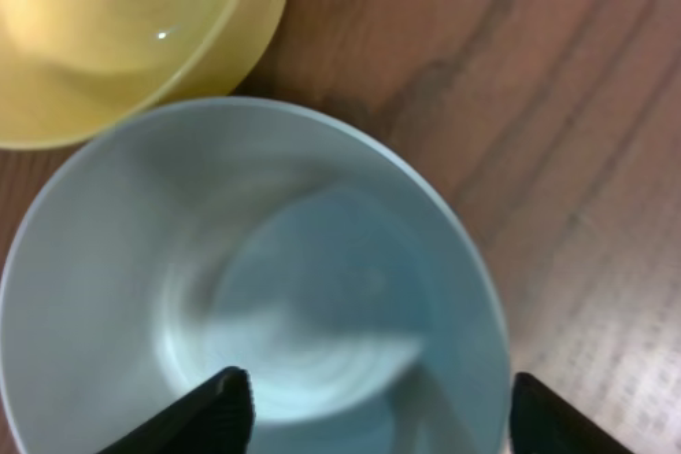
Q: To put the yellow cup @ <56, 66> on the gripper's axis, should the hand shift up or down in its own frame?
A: up
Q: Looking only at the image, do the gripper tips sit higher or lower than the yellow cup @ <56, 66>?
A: lower
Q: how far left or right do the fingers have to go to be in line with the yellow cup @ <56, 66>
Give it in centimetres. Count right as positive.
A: -10.3
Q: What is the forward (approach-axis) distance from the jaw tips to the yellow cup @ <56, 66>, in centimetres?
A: 8.1
